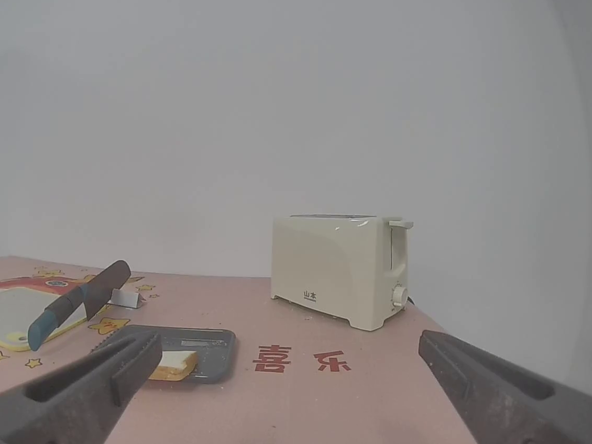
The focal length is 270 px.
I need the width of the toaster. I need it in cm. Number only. 15.3
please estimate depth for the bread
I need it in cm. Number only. 20.9
